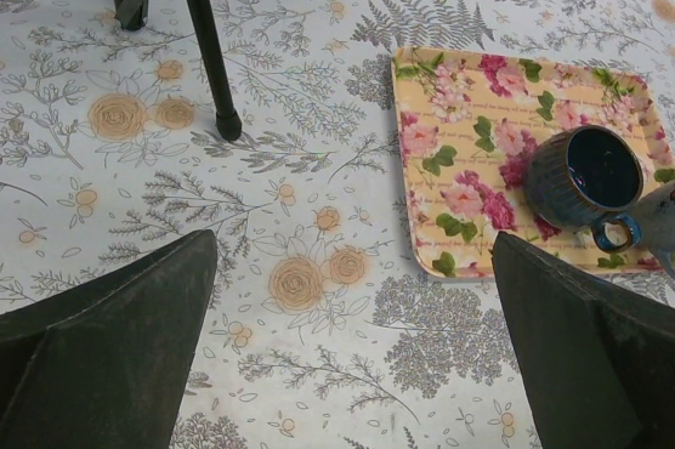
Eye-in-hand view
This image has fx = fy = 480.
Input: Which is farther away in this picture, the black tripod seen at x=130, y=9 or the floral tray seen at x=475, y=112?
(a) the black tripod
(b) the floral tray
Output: b
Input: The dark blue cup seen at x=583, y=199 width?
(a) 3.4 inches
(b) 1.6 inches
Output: a
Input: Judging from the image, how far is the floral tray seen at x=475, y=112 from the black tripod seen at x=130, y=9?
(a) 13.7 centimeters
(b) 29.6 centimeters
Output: b
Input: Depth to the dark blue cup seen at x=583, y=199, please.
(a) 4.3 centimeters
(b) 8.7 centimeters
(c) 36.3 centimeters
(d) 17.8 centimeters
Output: c
